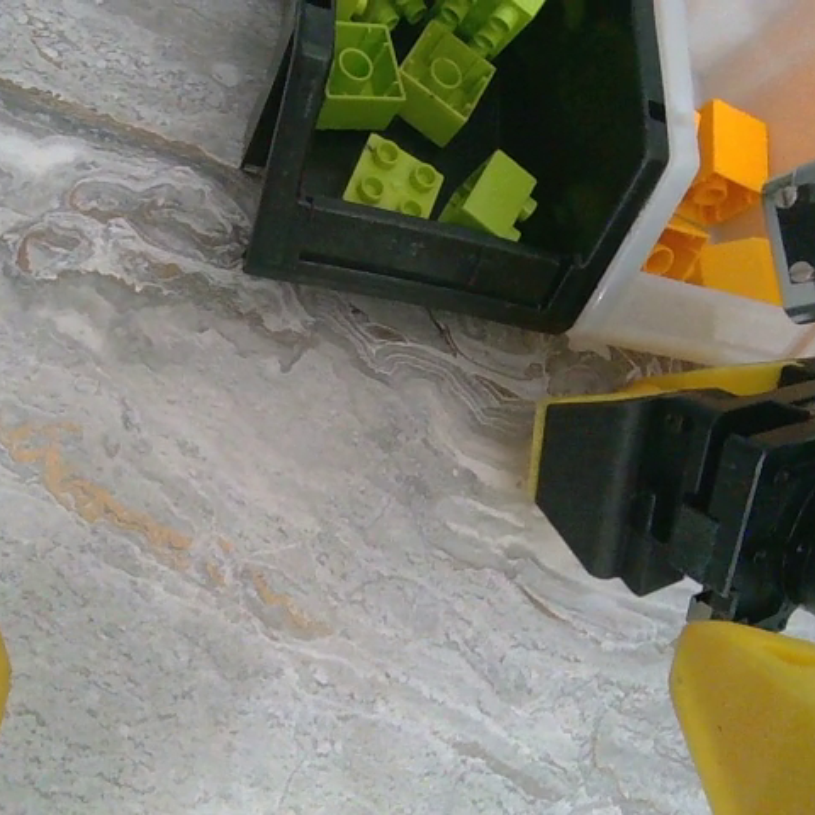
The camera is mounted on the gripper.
Distance from the fingertips to the lime green brick at pixel (493,202): 188 mm.
The side offset from the fingertips to the black plastic bin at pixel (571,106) works out to 85 mm right.
Along the tool axis, the green lego at pixel (447,77) sits beyond the tool tip by 220 mm.
Measured sideways from the fingers, the position of the green lego at pixel (447,77) is 42 mm right.
